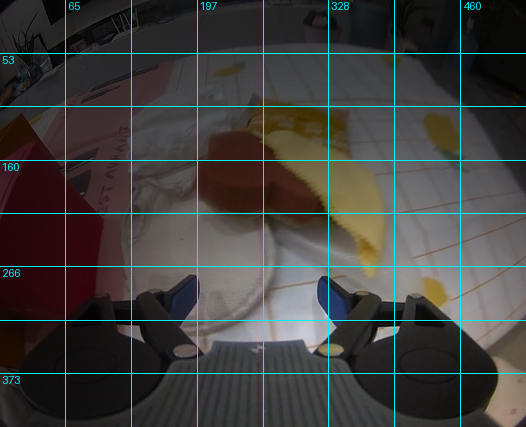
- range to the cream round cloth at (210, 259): 18.5 cm
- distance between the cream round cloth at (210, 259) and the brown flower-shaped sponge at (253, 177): 7.1 cm
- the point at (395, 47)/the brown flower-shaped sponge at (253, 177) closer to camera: the brown flower-shaped sponge at (253, 177)
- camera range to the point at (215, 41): 120.5 cm
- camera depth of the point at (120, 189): 22.9 cm
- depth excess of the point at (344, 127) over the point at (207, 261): 2.9 cm
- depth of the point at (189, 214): 20.4 cm
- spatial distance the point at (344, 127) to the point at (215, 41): 146.7 cm
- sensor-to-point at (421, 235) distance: 18.4 cm
